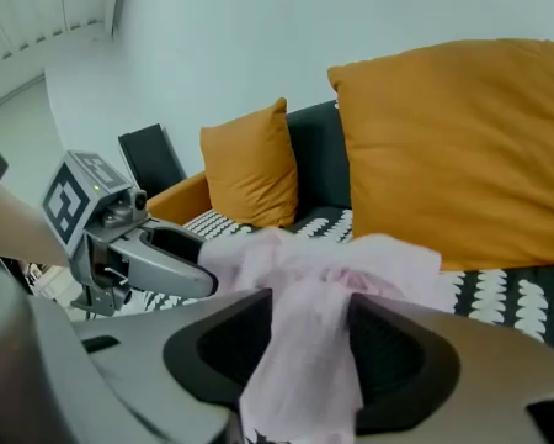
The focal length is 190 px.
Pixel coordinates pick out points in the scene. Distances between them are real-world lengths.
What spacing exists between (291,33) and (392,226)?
1.984 feet

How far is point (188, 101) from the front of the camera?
961 millimetres

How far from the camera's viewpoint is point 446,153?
15.7 cm

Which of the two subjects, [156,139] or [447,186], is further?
[156,139]

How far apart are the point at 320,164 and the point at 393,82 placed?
0.297 meters

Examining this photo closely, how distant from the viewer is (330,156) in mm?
439

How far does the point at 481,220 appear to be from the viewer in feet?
0.474

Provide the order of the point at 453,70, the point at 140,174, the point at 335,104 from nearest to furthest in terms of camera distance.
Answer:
the point at 453,70 < the point at 335,104 < the point at 140,174

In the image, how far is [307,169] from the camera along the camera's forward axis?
1.669 feet

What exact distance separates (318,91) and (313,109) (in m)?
0.082

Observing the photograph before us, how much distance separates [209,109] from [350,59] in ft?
2.520

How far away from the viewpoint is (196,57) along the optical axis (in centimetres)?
71.6

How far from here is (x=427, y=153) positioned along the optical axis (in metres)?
0.174

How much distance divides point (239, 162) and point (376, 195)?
36.2 centimetres

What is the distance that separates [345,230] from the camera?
1.350ft

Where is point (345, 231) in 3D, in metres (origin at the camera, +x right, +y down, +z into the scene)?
(0.155, 0.024, 0.407)

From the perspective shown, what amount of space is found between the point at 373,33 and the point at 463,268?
523mm

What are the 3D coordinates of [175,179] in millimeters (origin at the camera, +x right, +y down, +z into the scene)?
(-892, -344, 1535)

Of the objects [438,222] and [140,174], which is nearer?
[438,222]

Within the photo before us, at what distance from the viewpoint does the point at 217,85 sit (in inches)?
28.72

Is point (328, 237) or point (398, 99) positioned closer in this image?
point (398, 99)

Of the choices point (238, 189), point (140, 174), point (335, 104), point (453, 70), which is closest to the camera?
point (453, 70)

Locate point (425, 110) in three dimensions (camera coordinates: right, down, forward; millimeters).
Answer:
(184, -138, 160)
